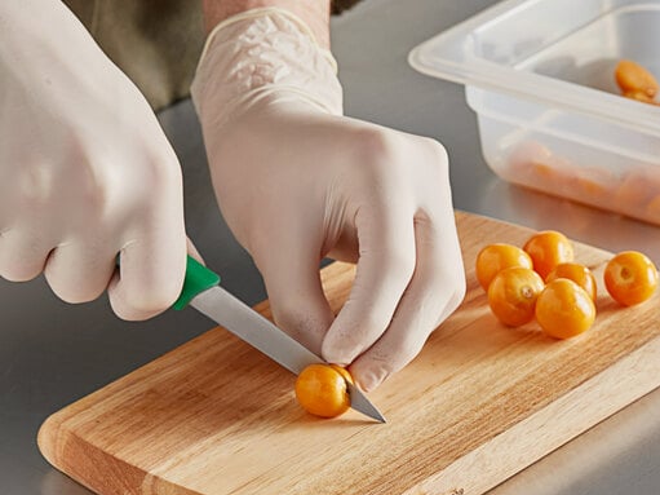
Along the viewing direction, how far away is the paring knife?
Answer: around 0.788 m
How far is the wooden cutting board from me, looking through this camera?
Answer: around 0.745 m
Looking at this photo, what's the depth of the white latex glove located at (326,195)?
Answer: around 0.805 m
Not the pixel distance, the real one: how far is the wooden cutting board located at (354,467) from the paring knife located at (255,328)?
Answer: around 0.074 m
